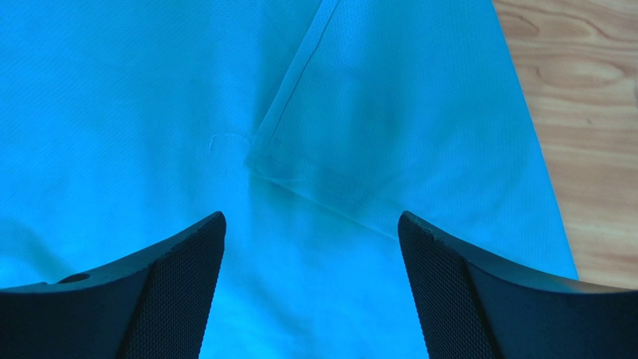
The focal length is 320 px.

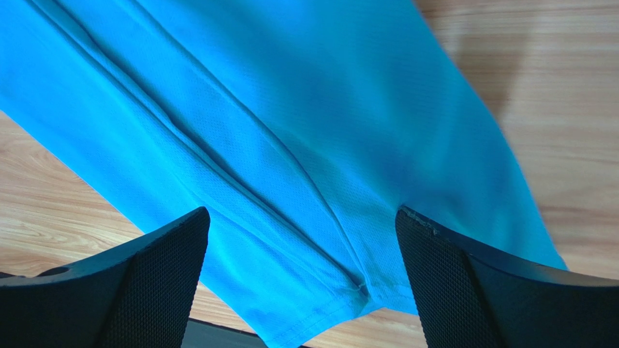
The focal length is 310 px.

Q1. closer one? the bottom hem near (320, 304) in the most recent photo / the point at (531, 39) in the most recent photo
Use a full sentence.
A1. Of the bottom hem near (320, 304) in the most recent photo and the point at (531, 39) in the most recent photo, the shallower in depth is the point at (531, 39) in the most recent photo.

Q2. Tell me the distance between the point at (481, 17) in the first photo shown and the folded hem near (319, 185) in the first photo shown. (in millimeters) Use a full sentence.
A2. Going straight from the point at (481, 17) in the first photo shown to the folded hem near (319, 185) in the first photo shown covers 114mm.

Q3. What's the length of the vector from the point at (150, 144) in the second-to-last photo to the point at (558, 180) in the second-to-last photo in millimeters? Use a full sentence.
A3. The 3D distance between the point at (150, 144) in the second-to-last photo and the point at (558, 180) in the second-to-last photo comes to 225mm.

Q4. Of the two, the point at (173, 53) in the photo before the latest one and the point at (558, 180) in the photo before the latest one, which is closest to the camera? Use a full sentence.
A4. Looking at the point at (173, 53) in the photo before the latest one and the point at (558, 180) in the photo before the latest one, what sits nearer the lens is the point at (173, 53) in the photo before the latest one.

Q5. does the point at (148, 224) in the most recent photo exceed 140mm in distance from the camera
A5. Yes

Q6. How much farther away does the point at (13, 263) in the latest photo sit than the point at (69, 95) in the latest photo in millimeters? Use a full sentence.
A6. Relative to the point at (69, 95) in the latest photo, the point at (13, 263) in the latest photo is further back by 156mm.

